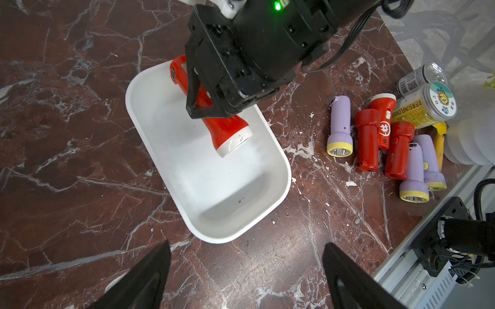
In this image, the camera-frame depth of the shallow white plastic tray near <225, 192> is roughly 12 inches.
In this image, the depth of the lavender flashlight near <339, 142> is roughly 13 inches.
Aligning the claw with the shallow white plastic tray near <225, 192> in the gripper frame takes 1 inch left and 4 inches down.
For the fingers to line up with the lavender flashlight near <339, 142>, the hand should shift 7 inches right.
